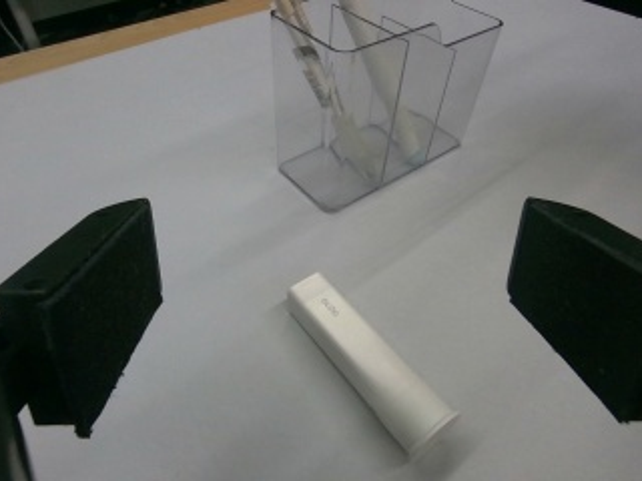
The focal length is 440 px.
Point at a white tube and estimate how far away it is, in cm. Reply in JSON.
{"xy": [410, 407], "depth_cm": 16.9}
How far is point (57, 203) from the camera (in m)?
0.275
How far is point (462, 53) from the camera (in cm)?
24.5
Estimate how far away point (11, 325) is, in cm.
6.3
